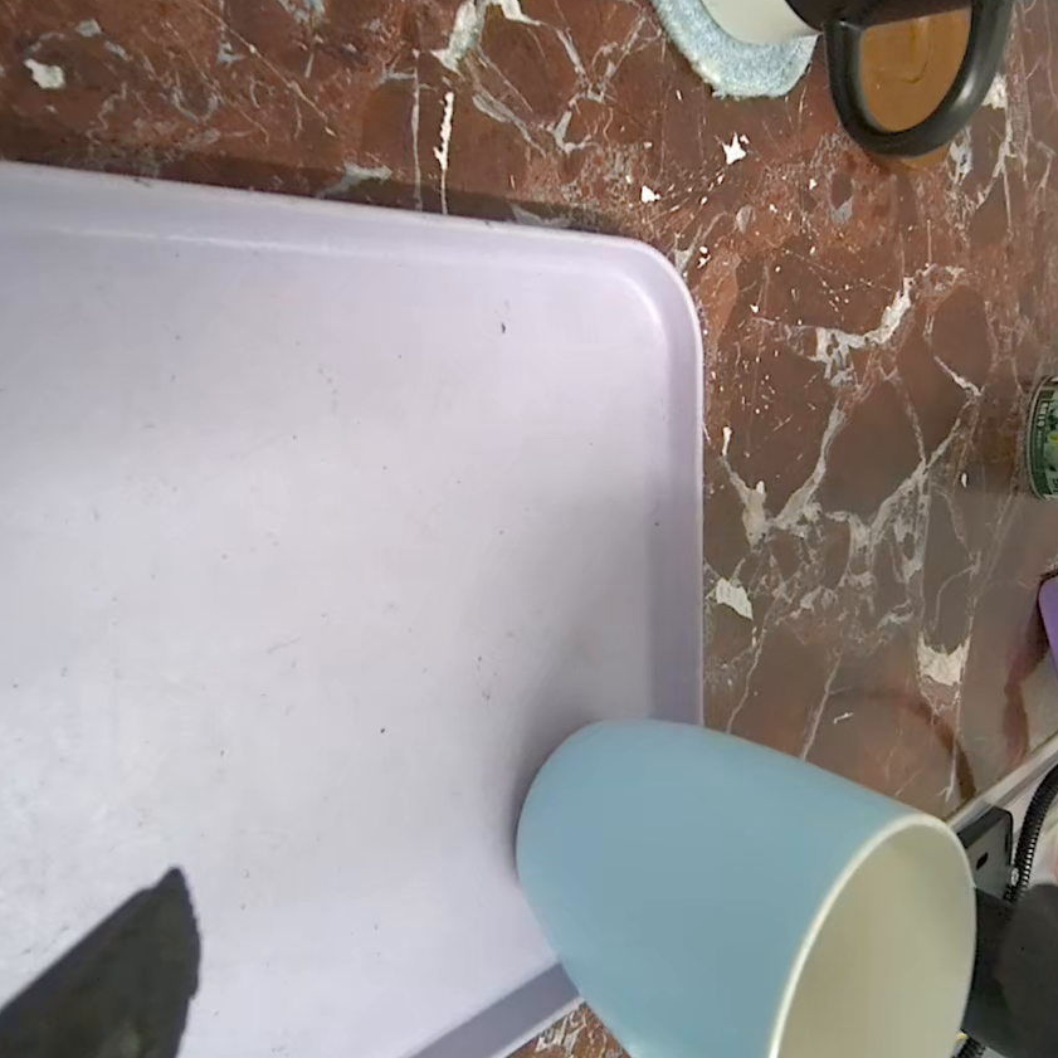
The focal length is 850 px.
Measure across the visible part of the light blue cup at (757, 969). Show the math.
Actual size ≈ 11.9 cm
Endpoints: (518, 866), (950, 1053)
Apparent size = √((950 - 518)² + (1053 - 866)²) = 471 px
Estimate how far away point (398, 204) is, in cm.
22.1
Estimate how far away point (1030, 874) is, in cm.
55.6
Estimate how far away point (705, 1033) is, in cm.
18.1
